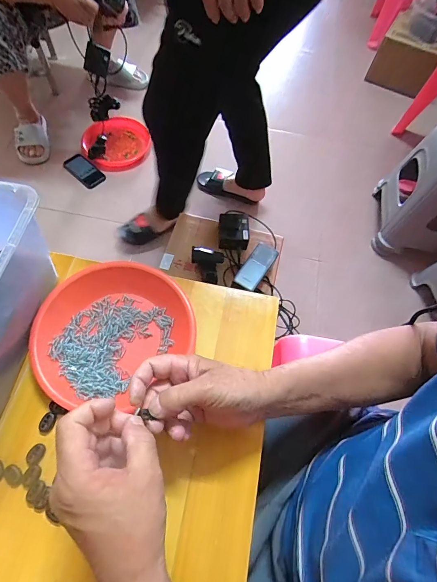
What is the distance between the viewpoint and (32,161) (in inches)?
47.55

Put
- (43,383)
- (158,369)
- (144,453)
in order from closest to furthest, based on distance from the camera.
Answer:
(144,453) → (158,369) → (43,383)

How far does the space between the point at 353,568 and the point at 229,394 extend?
173 mm

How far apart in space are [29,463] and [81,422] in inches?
6.45

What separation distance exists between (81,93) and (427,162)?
4.528ft

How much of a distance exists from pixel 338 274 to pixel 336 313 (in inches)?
5.50

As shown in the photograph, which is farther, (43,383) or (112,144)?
(112,144)

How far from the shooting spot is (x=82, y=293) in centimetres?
43.0

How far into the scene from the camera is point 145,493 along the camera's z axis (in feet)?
0.76

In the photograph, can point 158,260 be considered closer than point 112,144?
Yes

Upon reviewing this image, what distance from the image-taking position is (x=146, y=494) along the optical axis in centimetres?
23.1

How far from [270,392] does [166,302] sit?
7.35 inches

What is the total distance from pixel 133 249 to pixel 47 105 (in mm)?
949

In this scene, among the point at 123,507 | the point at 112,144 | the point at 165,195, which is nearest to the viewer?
the point at 123,507

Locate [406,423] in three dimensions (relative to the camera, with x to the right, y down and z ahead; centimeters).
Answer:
(16.0, 11.4, 28.6)

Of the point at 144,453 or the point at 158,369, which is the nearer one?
the point at 144,453

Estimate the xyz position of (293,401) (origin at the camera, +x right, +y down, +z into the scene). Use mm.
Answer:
(78, 116, 345)

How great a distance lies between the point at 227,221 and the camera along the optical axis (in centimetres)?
79.6

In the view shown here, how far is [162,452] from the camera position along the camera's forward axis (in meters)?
0.36

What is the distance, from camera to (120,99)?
1457mm

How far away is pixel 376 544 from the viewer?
259 mm

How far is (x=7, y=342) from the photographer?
15.77 inches

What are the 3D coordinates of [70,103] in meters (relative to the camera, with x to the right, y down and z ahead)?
(-0.653, -0.824, 1.449)
